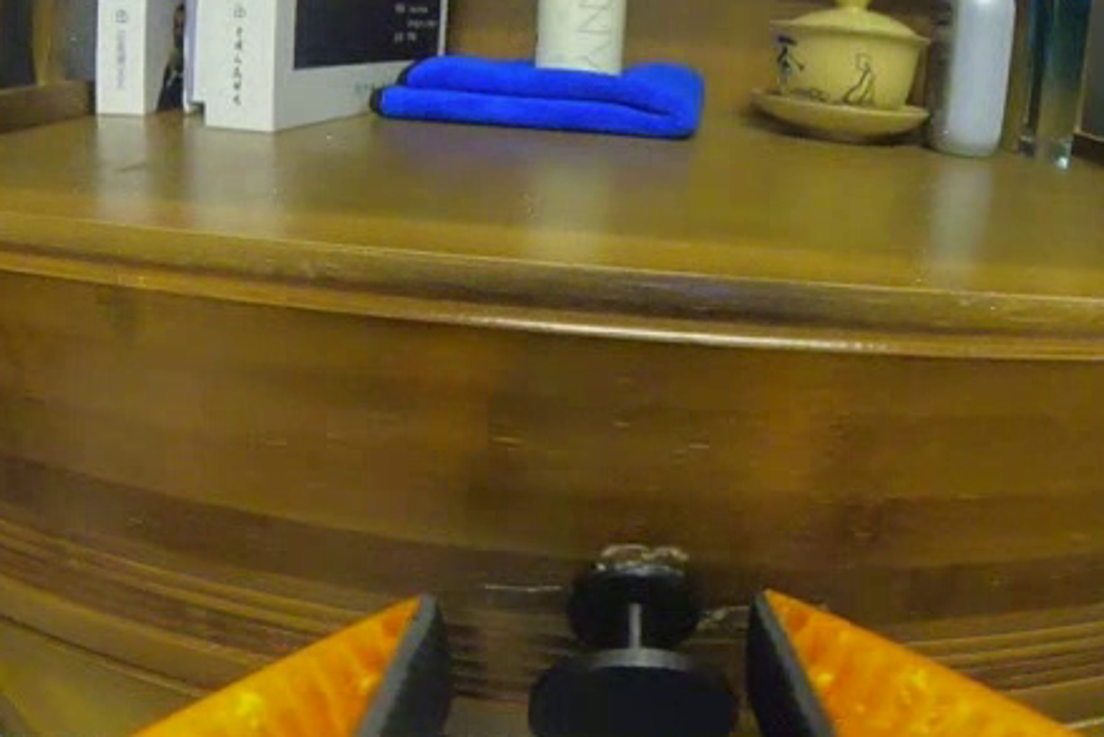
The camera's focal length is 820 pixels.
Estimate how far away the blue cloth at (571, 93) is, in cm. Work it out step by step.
True size ~ 13.3 cm
Edges: (397, 81), (703, 103)
Apparent size = sqrt((703 - 397)**2 + (103 - 81)**2) = 307 px
Depth = focal length * true size / apparent size = 820 * 13.3 / 307 = 35.5 cm
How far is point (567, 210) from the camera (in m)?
0.20
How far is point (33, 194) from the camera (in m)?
0.17
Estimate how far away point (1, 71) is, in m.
0.27
